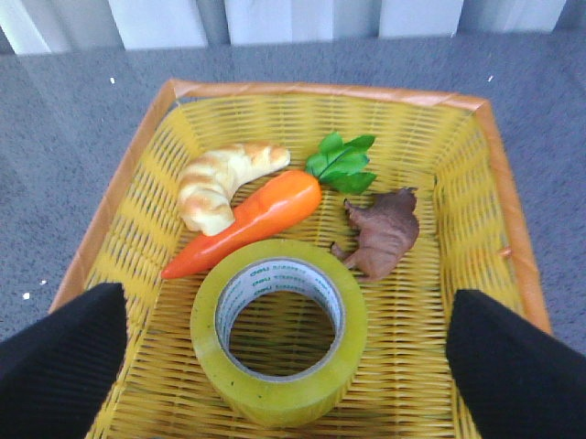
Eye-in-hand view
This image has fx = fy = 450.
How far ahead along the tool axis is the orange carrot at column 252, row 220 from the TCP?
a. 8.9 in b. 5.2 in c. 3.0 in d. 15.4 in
a

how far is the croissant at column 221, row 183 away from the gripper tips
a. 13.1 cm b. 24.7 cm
b

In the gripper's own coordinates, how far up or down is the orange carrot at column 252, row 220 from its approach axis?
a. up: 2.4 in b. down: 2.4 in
b

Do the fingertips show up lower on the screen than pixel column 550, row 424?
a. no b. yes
a

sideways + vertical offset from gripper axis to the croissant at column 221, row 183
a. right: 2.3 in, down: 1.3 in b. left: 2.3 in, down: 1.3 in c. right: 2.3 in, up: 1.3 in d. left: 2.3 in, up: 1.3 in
b

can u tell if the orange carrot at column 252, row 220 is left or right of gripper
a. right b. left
b

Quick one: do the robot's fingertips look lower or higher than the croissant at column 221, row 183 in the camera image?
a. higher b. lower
b

